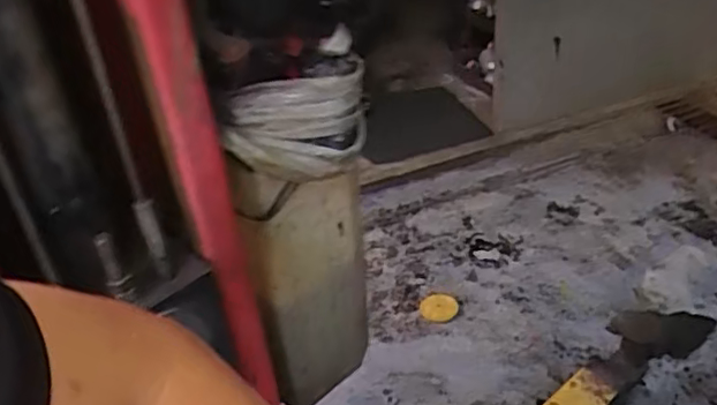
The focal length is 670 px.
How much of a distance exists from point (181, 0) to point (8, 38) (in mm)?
134

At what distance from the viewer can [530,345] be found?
5.266 feet

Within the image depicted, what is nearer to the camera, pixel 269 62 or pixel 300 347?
pixel 269 62

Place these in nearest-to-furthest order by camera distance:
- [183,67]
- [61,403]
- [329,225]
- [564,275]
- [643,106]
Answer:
[61,403] → [183,67] → [329,225] → [564,275] → [643,106]

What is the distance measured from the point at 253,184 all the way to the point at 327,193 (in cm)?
11.2

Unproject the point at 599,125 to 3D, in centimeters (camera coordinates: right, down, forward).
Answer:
(92.7, -29.6, 257.0)

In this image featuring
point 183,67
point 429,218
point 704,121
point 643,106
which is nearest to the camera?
point 183,67

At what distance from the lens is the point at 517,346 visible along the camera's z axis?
5.276 ft

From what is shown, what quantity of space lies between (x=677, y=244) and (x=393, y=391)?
93.7 centimetres

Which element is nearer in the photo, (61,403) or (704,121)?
(61,403)

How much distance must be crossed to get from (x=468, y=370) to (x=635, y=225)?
754mm

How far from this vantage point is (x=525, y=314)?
1.70 meters

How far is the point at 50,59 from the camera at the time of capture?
0.54 m

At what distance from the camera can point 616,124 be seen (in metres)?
2.64

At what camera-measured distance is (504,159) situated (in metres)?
2.24

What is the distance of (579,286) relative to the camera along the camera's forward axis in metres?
1.76

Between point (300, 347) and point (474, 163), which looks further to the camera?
point (474, 163)

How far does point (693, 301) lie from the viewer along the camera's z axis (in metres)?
1.68

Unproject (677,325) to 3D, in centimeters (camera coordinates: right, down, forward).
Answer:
(77.1, 29.8, 161.2)

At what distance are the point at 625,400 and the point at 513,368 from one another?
249mm

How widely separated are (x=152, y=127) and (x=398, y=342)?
115.4 centimetres

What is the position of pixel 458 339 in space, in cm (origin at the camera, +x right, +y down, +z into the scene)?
(24.5, 33.7, 164.3)

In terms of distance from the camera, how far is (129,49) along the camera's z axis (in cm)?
56.5
